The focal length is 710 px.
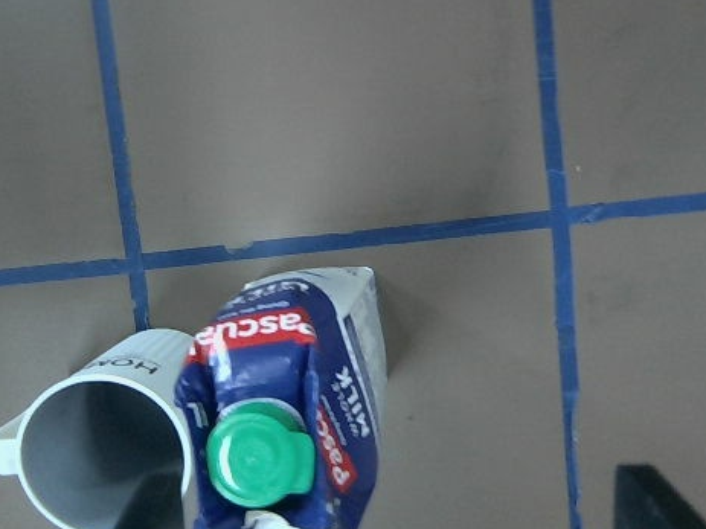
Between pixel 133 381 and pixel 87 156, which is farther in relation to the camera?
pixel 87 156

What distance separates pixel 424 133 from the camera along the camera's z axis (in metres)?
0.390

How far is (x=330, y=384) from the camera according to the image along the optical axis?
24.8 centimetres

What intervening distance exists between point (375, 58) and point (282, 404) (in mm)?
223

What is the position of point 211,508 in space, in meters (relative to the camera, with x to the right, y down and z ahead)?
(-0.045, 0.077, 0.227)

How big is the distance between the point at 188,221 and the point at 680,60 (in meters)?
0.285

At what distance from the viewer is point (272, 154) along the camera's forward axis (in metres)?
0.397

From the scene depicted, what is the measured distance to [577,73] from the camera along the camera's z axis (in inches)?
14.97

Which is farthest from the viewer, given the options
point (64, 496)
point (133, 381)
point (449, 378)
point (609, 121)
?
point (449, 378)

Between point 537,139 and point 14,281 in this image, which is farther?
point 14,281

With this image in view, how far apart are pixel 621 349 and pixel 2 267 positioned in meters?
0.362

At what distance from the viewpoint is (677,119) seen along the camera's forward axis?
0.382m

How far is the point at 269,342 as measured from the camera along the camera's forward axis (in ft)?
0.793

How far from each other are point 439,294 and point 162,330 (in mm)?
162

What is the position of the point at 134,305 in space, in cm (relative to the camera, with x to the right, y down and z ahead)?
(-12.8, 2.4, 41.7)

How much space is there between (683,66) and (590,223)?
3.79 inches

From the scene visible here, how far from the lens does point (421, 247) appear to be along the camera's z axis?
1.317 ft

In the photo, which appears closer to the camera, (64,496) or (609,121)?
(64,496)

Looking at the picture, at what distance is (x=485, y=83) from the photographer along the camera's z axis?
1.259 feet

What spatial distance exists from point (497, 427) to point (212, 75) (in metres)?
0.259

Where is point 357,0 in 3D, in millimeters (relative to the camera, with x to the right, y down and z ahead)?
(2, -143, 379)

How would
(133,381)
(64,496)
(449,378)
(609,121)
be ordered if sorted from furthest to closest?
1. (449,378)
2. (609,121)
3. (64,496)
4. (133,381)

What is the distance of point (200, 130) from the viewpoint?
397mm
